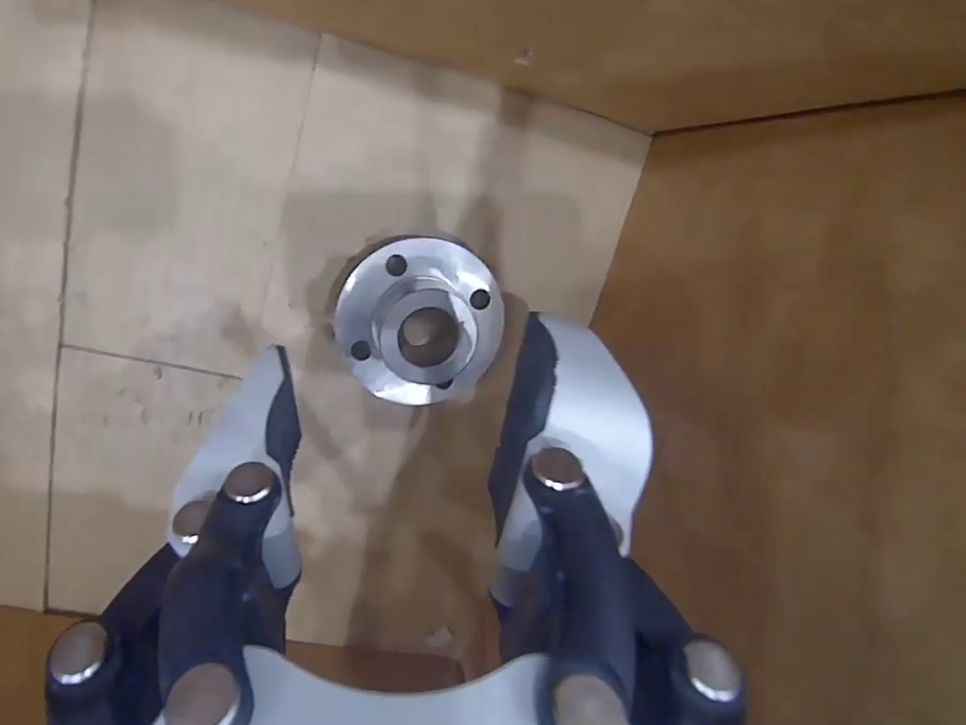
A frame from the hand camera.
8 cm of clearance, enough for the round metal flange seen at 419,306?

Yes

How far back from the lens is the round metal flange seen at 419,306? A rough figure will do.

Roughly 15 cm

